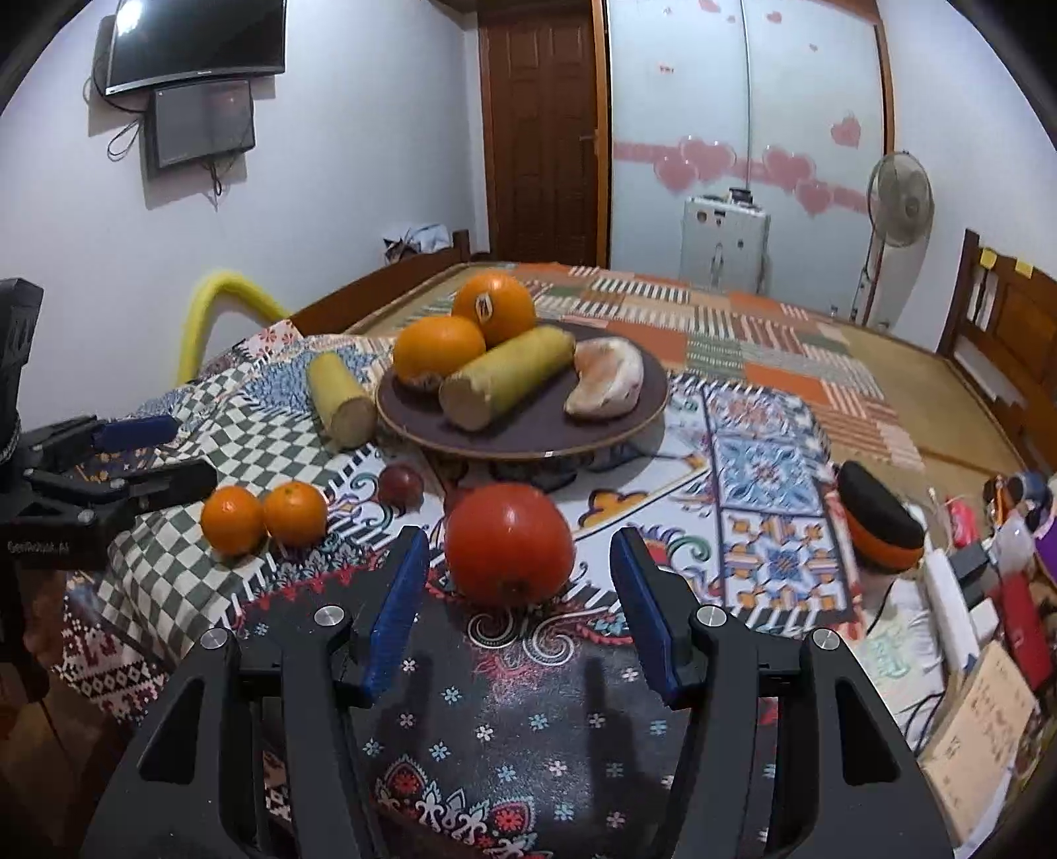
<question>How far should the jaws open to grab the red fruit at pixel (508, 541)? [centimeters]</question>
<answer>Just about 4.6 centimeters.</answer>
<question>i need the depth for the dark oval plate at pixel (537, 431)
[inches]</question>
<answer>Roughly 9.5 inches.</answer>
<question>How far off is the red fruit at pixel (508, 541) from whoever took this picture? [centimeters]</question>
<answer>Roughly 13.5 centimeters from the viewpoint.</answer>
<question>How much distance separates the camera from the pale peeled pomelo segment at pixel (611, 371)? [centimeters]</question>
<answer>The depth is 25.1 centimeters.</answer>
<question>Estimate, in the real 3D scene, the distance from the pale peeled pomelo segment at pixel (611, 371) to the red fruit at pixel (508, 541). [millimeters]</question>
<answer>Roughly 153 millimeters in a straight line.</answer>
